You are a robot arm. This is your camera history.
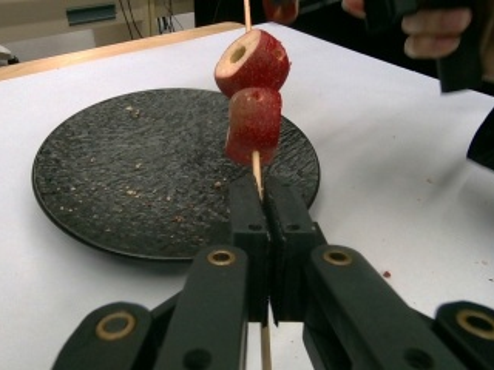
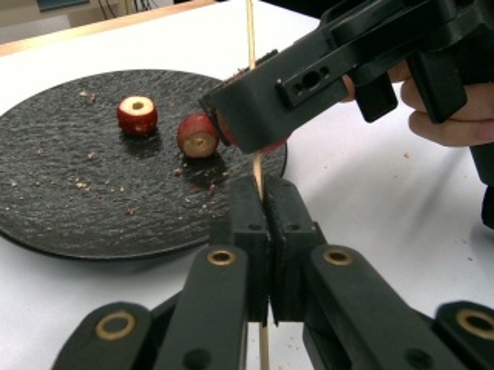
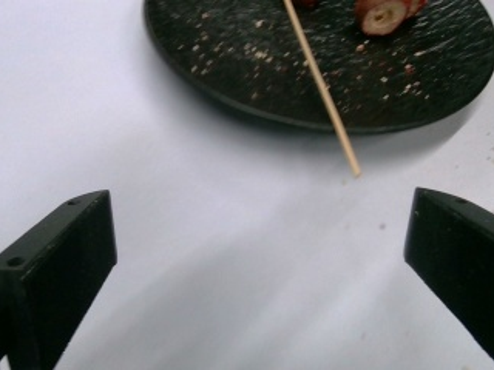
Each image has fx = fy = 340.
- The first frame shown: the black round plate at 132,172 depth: 248 mm.
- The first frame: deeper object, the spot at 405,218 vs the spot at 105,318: The spot at 405,218.
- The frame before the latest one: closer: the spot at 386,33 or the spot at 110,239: The spot at 386,33.
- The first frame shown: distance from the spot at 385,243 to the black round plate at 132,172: 189 mm.
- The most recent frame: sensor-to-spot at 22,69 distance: 191 mm.
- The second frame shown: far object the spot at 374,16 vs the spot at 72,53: The spot at 72,53.
